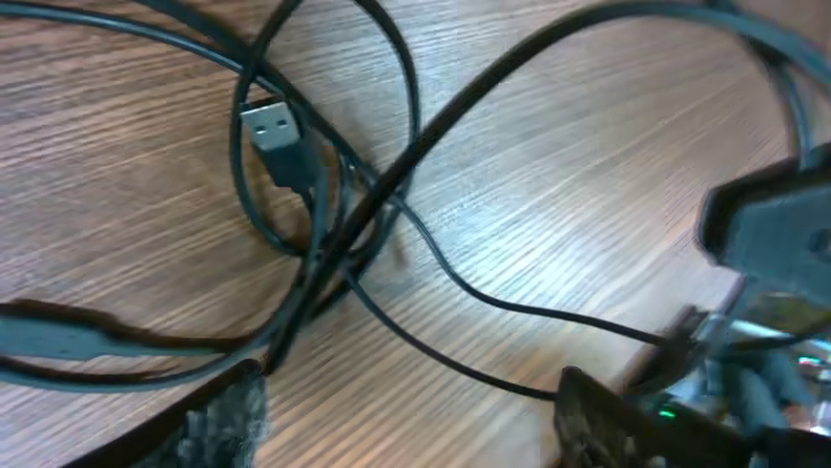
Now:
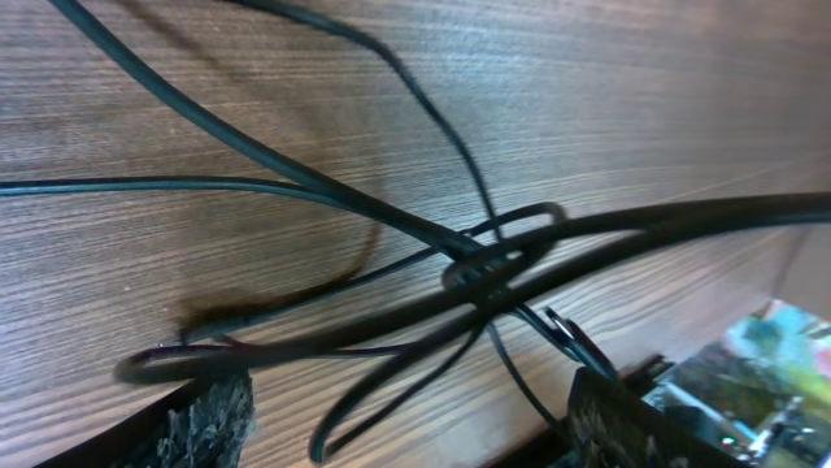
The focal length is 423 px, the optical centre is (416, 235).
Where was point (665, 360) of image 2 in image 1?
[699, 310]
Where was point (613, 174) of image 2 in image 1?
[554, 135]
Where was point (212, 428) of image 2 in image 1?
on the gripper
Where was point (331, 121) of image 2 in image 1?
[134, 194]
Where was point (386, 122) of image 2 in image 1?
[215, 171]
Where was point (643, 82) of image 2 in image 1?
[548, 22]
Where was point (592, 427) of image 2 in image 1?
on the gripper
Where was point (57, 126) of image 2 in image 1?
out of view
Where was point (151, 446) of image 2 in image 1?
on the gripper
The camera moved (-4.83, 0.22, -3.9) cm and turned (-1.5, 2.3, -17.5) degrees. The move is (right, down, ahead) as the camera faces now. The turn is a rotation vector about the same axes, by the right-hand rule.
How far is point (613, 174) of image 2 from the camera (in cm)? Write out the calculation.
In image 1: (554, 135)
Lens distortion: small
Without the rotation = (554, 135) rotated by (1.5, -2.3, 17.5) degrees = (561, 168)
Shift in x = 561 - 613 = -52 px
Pixels from centre = 561 - 416 = 145 px
Depth = (focal length * move right - pixels from centre * move ahead) / shift = (423 * (-4.83) - 145 * (-3.9)) / (-52) = (-2043.09 - (-565.5)) / (-52) = -1477.59 / (-52) = 28.4 cm
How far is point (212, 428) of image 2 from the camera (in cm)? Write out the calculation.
In image 1: it moves with the camera, so can't triangulate
Depth by eye ~ 7.7 cm
